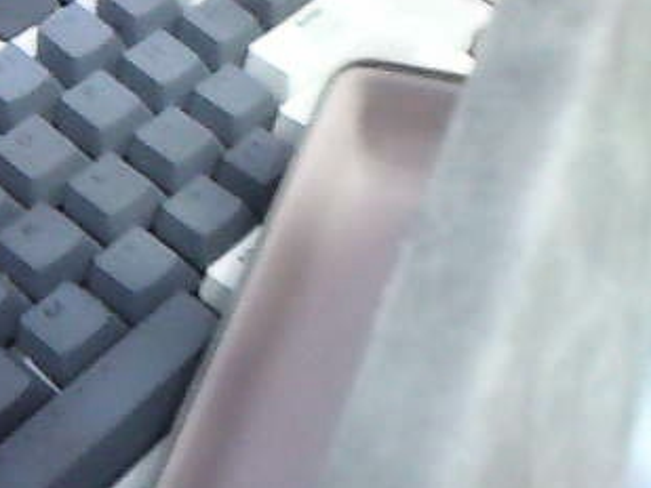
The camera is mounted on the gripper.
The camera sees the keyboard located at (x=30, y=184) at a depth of 8 inches.
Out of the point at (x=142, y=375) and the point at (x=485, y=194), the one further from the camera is the point at (x=142, y=375).
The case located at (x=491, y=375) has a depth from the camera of 4 inches.
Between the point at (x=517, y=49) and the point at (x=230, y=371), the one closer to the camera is the point at (x=517, y=49).
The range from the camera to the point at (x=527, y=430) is 4 inches.
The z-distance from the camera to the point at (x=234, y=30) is 10 inches.
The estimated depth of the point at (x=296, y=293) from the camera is 8 inches.
